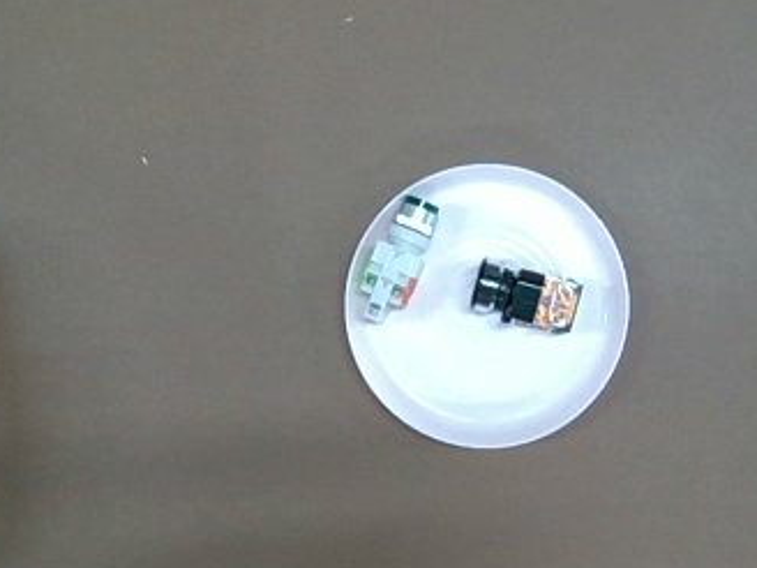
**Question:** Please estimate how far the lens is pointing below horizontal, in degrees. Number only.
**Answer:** 82

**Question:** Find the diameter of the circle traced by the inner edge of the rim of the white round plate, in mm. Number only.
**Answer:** 175

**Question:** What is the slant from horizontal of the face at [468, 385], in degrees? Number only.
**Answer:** 1

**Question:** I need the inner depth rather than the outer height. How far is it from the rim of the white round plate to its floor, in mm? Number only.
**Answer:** 14

